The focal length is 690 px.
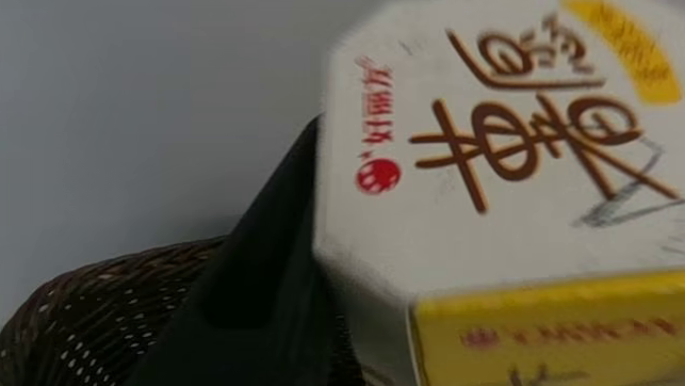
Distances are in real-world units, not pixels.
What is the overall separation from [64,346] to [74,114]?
9.7cm

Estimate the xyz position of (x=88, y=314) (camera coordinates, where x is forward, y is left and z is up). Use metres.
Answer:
(0.324, 0.107, -0.051)

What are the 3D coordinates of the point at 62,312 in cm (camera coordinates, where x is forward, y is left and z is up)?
(31.7, 11.5, -4.9)

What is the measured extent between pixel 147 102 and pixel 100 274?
80mm

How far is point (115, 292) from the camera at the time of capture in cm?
32.7

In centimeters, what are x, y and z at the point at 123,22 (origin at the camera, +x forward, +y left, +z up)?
(26.9, 8.1, 6.4)

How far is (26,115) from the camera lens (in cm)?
30.7

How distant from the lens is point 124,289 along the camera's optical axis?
12.92 inches

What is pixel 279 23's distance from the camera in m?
0.27

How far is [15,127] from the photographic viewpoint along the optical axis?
12.31 inches

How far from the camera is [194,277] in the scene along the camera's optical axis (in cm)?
33.9

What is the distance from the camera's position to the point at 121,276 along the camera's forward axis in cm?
32.8

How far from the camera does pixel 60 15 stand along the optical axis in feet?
0.87

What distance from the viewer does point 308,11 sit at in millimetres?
264
